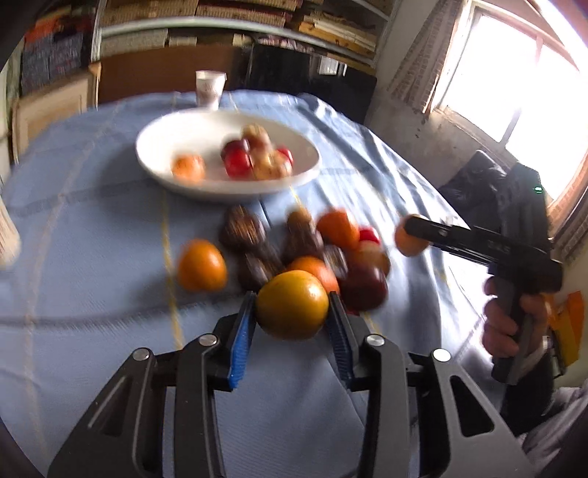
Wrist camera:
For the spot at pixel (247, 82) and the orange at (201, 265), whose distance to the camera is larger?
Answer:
The spot at pixel (247, 82)
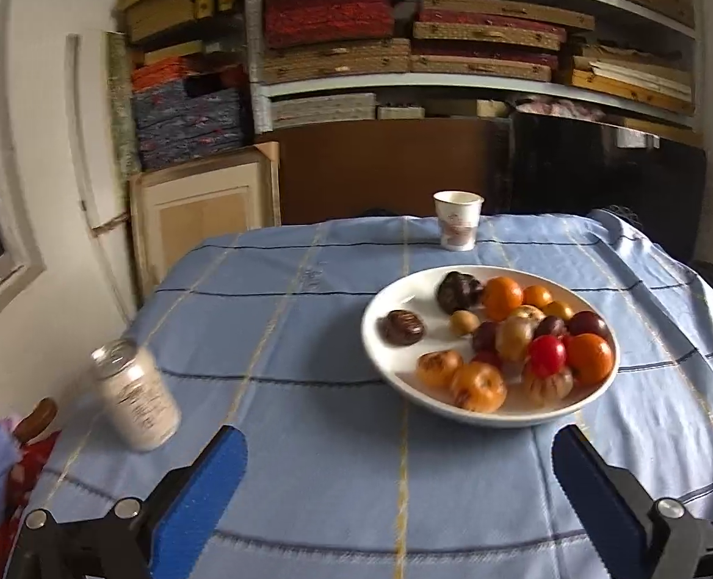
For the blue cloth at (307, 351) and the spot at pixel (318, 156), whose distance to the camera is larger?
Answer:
The spot at pixel (318, 156)
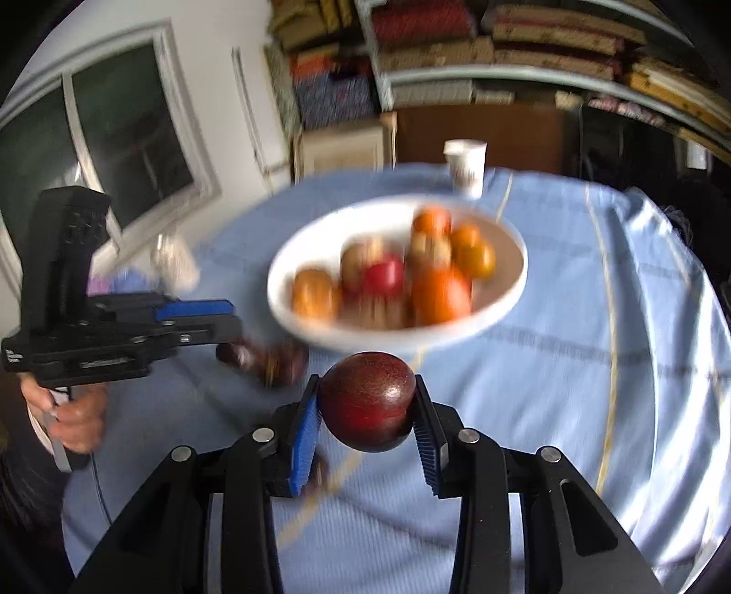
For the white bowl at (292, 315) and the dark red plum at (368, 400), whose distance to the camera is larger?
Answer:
The white bowl
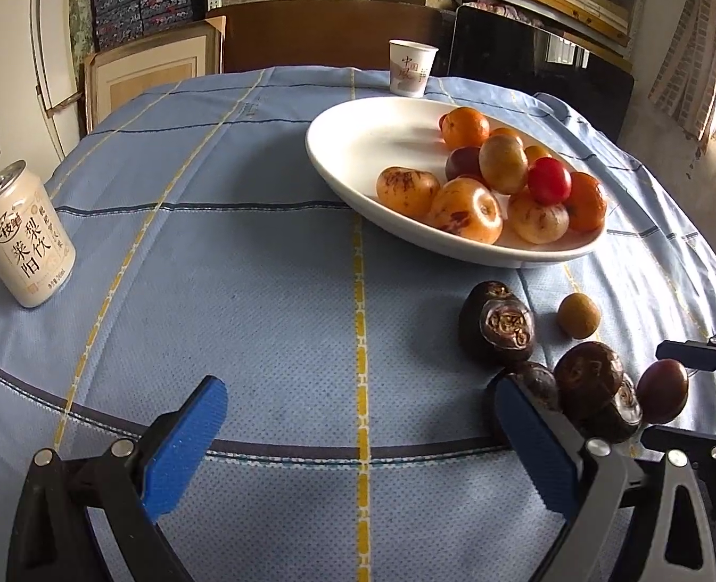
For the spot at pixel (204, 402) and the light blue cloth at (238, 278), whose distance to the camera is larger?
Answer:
The light blue cloth at (238, 278)
